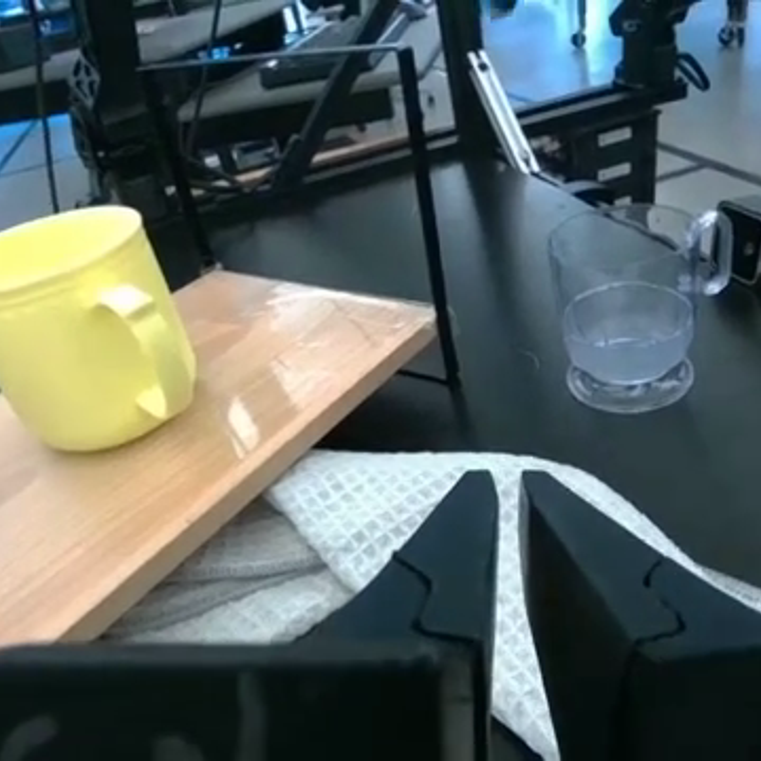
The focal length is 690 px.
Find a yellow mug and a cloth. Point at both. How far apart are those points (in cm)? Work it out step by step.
Yellow mug: at (51, 292), depth ≈ 26.3 cm
Cloth: at (351, 499), depth ≈ 29.1 cm
Gap across the image ≈ 14.1 cm
Depth gap = 29.1 - 26.3 = 2.8 cm
Distance = √(gap across the image² + depth gap²) = √(14.1² + 2.8²) = 14.4 cm
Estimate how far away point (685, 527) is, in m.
0.279
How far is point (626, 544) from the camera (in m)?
0.078
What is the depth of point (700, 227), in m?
0.334
